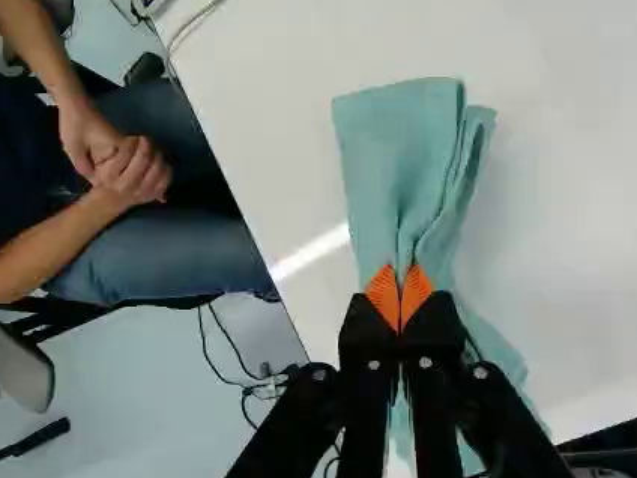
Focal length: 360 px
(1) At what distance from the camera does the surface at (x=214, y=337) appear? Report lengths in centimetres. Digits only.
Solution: 158.0
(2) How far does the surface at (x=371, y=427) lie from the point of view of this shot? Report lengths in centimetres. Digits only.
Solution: 10.8
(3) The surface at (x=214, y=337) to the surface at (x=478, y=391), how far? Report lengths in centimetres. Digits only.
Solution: 157.1
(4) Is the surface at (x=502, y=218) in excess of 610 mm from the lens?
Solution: No.
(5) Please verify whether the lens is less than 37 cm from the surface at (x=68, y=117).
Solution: No.
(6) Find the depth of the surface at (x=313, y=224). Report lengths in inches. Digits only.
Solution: 14.3
